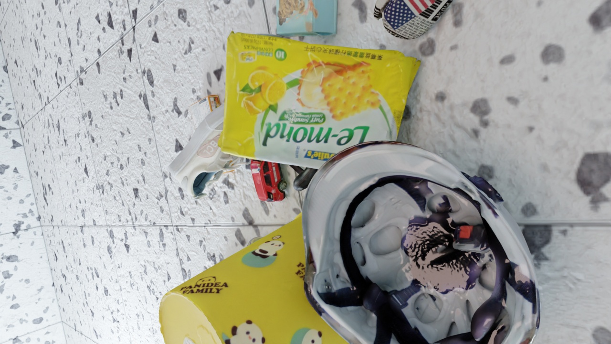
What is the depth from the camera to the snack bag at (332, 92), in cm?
55.7
